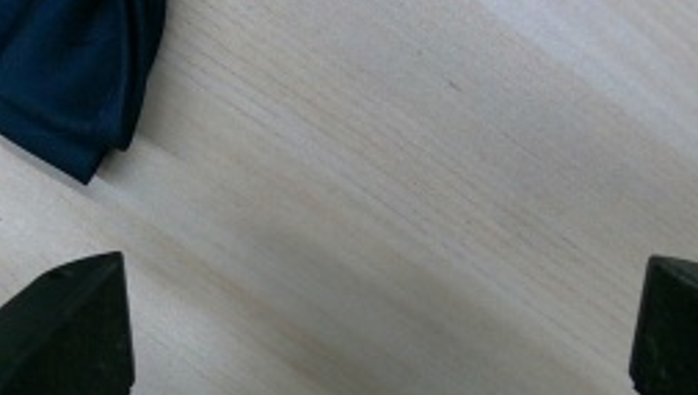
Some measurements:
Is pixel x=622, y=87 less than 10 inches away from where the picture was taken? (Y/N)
Y.
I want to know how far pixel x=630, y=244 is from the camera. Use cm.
About 14.4 centimetres.
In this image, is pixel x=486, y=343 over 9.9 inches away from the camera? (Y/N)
N.
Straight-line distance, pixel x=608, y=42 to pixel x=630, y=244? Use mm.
About 47 millimetres.
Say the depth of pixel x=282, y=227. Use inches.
About 5.4 inches.
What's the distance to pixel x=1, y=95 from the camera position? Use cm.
About 12.2 centimetres.
